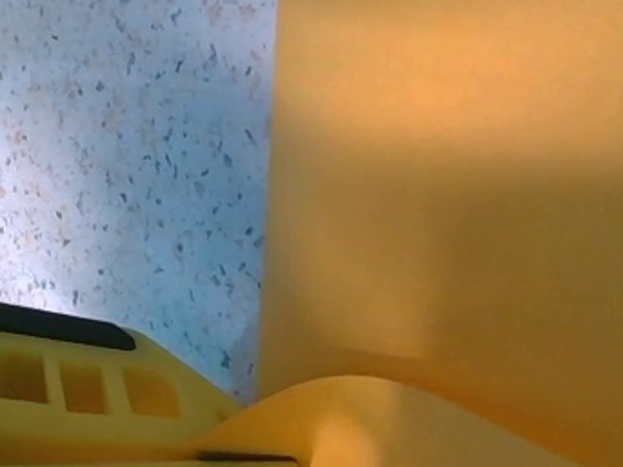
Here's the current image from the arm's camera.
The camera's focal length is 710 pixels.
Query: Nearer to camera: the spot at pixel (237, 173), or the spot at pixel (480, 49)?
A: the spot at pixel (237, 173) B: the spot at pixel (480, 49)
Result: B: the spot at pixel (480, 49)
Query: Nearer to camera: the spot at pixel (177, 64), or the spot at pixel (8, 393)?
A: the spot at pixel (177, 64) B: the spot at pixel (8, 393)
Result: B: the spot at pixel (8, 393)
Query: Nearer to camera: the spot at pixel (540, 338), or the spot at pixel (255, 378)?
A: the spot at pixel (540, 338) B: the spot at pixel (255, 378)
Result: A: the spot at pixel (540, 338)
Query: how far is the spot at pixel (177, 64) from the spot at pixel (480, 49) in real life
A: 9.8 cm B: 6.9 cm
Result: B: 6.9 cm
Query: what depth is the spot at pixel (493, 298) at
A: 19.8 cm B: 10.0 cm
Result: B: 10.0 cm
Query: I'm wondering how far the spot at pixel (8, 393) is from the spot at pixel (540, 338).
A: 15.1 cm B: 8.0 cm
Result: B: 8.0 cm
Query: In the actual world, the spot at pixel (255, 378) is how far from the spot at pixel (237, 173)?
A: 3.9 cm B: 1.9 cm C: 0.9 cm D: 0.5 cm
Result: A: 3.9 cm
